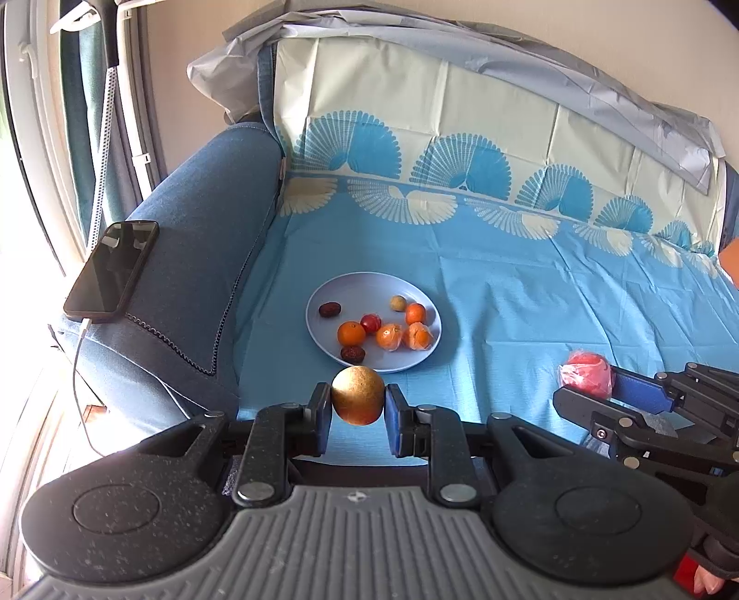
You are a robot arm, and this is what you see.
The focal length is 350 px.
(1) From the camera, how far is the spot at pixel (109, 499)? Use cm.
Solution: about 4.7 centimetres
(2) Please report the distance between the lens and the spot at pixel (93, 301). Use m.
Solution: about 0.271 metres
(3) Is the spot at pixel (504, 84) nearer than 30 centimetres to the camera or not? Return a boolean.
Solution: false
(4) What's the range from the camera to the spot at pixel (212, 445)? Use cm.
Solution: about 7.7 centimetres
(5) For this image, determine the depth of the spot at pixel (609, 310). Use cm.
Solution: about 58.0 centimetres
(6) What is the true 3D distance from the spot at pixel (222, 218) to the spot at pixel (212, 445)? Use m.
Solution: about 0.457 metres
